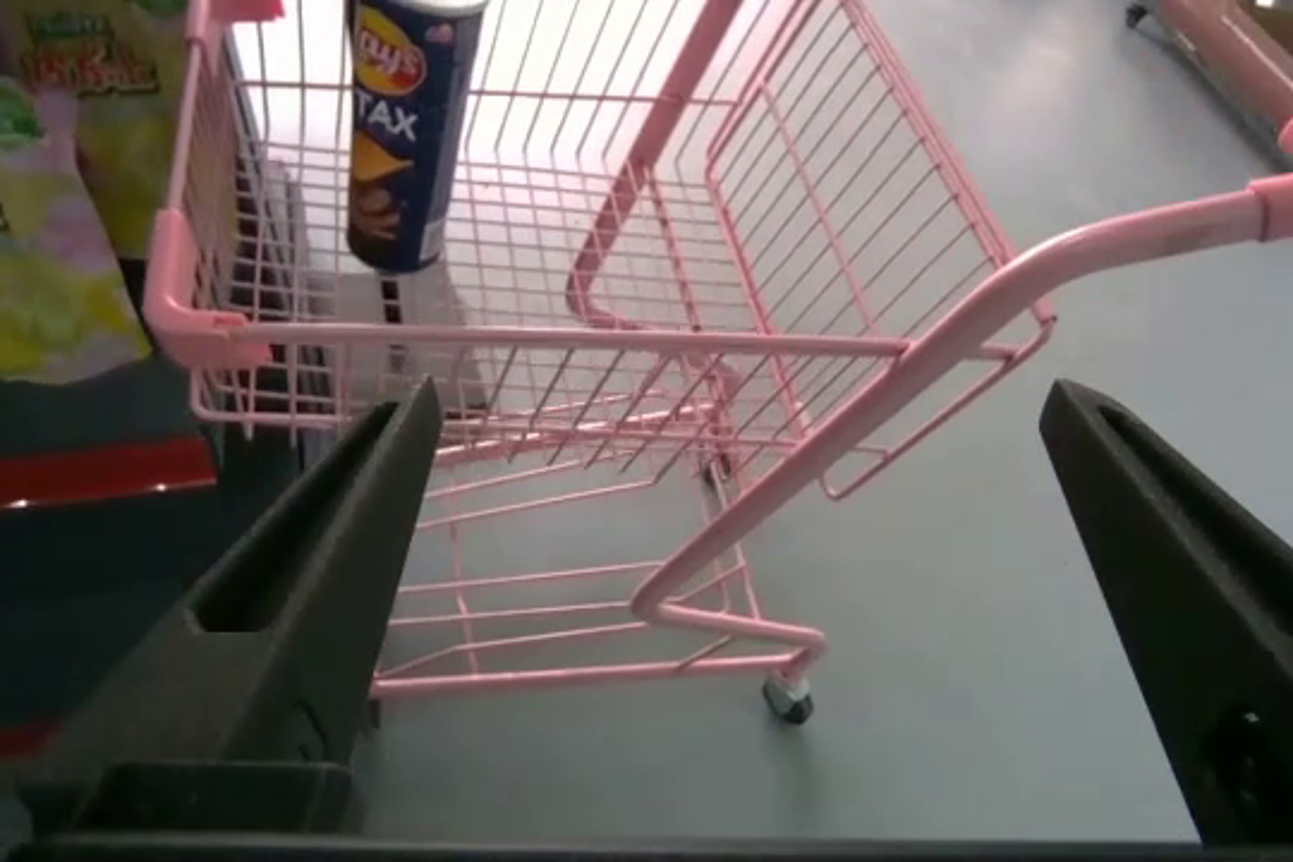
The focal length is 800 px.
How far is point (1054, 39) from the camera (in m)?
2.493
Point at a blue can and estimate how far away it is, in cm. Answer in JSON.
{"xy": [410, 34], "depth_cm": 42.2}
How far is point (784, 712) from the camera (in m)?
1.079
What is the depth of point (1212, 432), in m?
1.686
